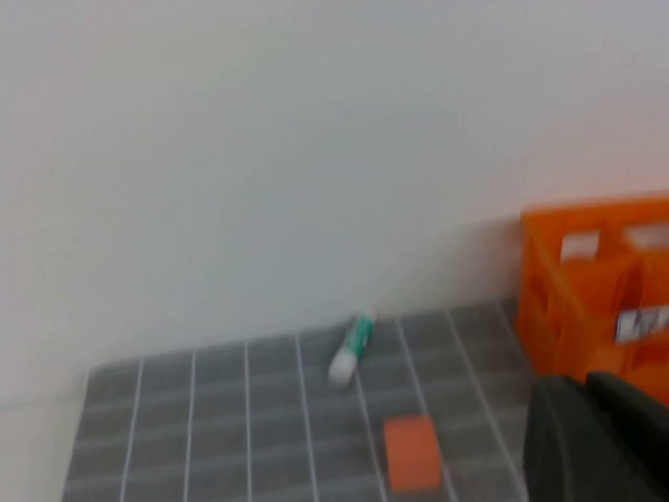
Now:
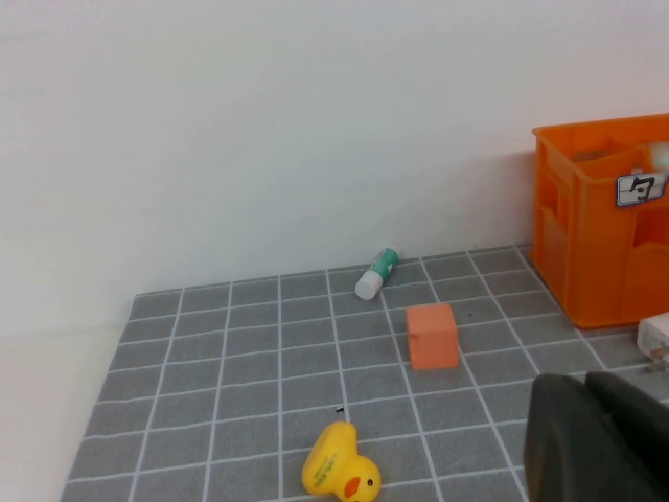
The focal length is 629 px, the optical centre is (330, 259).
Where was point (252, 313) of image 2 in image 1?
[218, 398]
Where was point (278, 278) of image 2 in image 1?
[245, 345]
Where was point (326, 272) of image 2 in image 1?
[297, 339]
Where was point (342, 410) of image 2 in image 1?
out of view
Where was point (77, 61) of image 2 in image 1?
out of view
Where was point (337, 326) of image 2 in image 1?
[310, 424]
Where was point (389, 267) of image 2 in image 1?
[364, 340]
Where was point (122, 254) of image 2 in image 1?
[72, 330]
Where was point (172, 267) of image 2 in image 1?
[129, 338]
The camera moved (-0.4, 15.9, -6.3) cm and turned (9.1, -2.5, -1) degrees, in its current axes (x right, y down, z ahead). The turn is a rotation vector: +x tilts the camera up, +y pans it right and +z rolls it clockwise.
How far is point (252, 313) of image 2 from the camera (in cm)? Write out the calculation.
Same point in image 1: (218, 398)
Lens distortion: small
With the camera's turn undone = (218, 398) rotated by (-9.1, 2.5, 1) degrees = (238, 504)
Parallax in y = 504 − 313 = 191 px
Pixels from centre = 504 − 259 = 245 px
Depth = (focal length × move down − pixels from centre × move ahead) / parallax = (629 × 15.9 − 245 × (-6.3)) / 191 = (10001.1 − (-1543.5)) / 191 = 11544.6 / 191 = 60.4 cm
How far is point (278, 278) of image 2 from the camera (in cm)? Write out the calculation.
Same point in image 1: (245, 345)
Lens distortion: small
With the camera's turn undone = (245, 345) rotated by (-9.1, 2.5, 1) degrees = (268, 448)
Parallax in y = 448 − 278 = 170 px
Pixels from centre = 448 − 259 = 189 px
Depth = (focal length × move down − pixels from centre × move ahead) / parallax = (629 × 15.9 − 189 × (-6.3)) / 170 = (10001.1 − (-1190.7)) / 170 = 11191.8 / 170 = 65.8 cm
